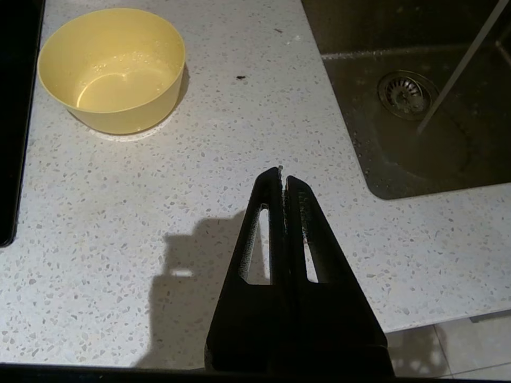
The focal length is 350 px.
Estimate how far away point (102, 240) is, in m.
0.28
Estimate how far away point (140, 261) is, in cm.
27.0
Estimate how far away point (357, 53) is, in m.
0.67
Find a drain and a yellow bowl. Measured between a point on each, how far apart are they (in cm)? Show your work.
Drain: pixel (407, 91), depth ≈ 64.0 cm
Yellow bowl: pixel (111, 55), depth ≈ 34.6 cm
Gap in the image plane ≈ 43.2 cm
Depth gap = 64.0 - 34.6 = 29.4 cm
Distance = √(gap in the image plane² + depth gap²) = √(43.2² + 29.4²) = 52.3 cm
